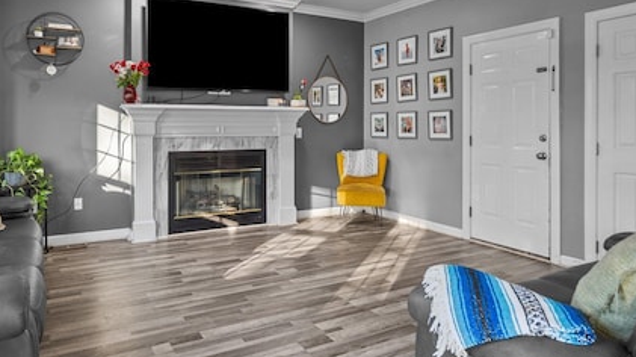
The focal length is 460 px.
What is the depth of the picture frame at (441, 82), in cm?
506.2
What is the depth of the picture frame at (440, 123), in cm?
507.4
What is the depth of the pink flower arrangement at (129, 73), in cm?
446.1
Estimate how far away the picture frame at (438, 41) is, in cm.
505.5
